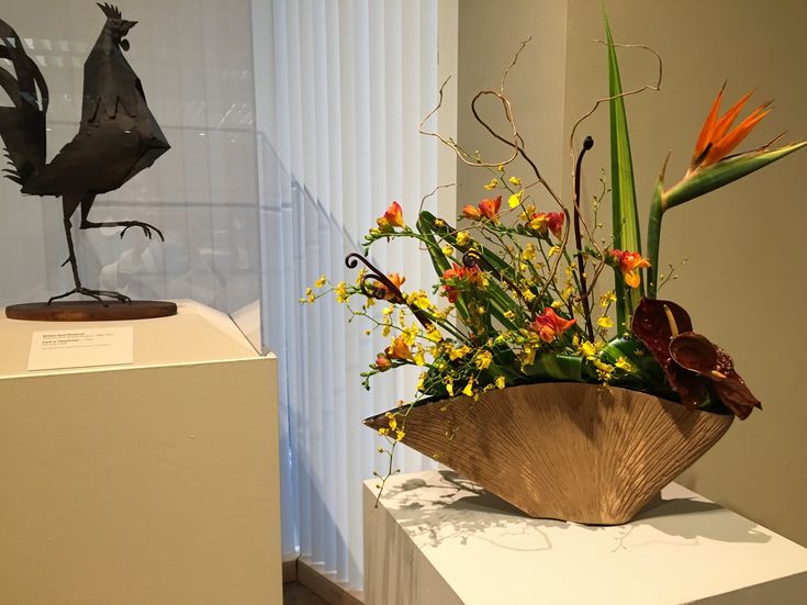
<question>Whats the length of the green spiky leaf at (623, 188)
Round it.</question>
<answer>Approx. 0.4 m.</answer>
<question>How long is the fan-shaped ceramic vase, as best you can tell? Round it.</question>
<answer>Approx. 0.4 m.</answer>
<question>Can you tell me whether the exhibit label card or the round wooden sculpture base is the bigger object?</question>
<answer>The round wooden sculpture base.</answer>
